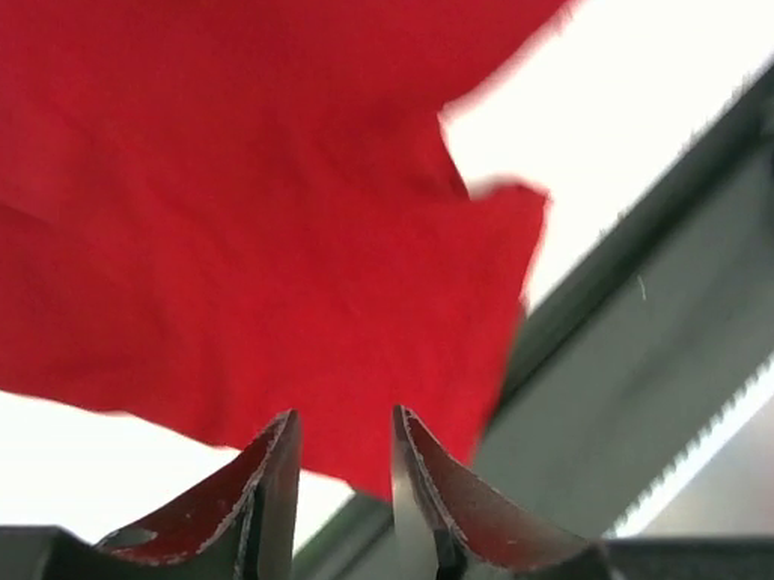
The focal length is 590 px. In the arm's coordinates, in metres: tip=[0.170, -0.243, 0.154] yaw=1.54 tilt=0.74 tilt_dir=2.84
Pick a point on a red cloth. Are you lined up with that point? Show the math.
Red cloth: at (160, 210)
Where the gripper would land, going straight down: (276, 334)
Gap right in the picture ≈ -0.052 m
Gap up in the picture ≈ 0.060 m
Picture right, in the arm's axes = (cos(yaw), sin(yaw)) = (cos(1.54), sin(1.54)) = (0.031, 1.000)
Picture up, in the arm's axes = (-sin(yaw), cos(yaw)) = (-1.000, 0.031)
Move = gap right × picture right + gap up × picture up = -0.052 × (0.031, 1.000) + 0.060 × (-1.000, 0.031) = (-0.062, -0.050) m
New position = tip + move = (0.170, -0.243) + (-0.062, -0.050) = (0.108, -0.293) m
Length of the move = √((-0.062)² + (-0.050)²) = 0.080 m
Lined up (within 0.02 m)? 0.080 ≥ 0.02, so no
